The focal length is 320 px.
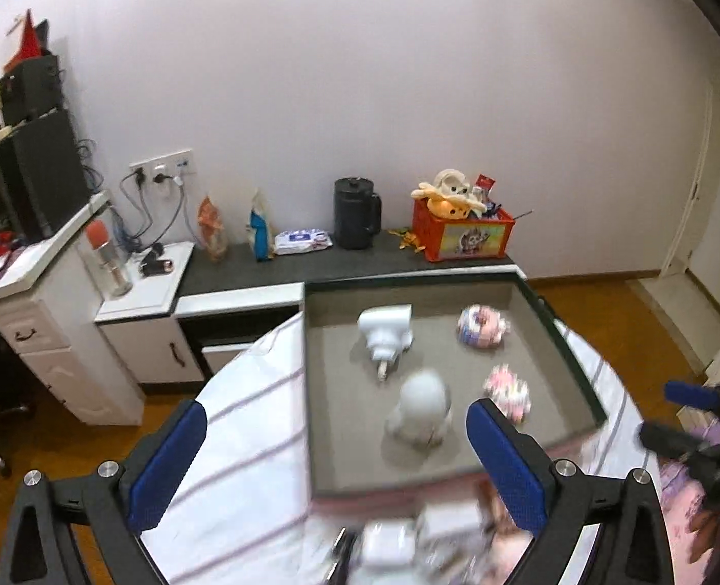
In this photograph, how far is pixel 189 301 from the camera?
2.812 feet

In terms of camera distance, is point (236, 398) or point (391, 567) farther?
point (236, 398)

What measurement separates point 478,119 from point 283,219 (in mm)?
830

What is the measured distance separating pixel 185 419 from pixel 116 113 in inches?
45.80

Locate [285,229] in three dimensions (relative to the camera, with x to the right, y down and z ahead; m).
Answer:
(-0.272, -0.236, 1.126)

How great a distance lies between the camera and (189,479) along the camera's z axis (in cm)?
21.5

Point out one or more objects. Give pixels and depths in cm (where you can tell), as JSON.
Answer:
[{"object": "low dark-topped cabinet", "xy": [321, 261], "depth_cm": 102.7}, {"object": "grey tray", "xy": [444, 291], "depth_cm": 38.6}, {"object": "white desk", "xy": [15, 276]}, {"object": "black kettle", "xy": [357, 212], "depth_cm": 98.9}]

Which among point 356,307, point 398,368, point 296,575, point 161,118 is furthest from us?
point 161,118

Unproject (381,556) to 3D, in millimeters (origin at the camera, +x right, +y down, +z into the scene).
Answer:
(21, 194, 173)

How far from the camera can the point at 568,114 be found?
39.70 inches

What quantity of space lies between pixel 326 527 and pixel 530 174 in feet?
4.71

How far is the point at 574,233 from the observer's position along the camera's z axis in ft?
4.73

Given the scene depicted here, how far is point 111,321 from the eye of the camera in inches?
29.33

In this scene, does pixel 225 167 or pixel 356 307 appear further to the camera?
pixel 225 167

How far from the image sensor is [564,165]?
116.9cm

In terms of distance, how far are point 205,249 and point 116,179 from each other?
453 mm

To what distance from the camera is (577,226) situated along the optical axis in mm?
1414

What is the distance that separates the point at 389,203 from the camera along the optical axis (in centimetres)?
115.0
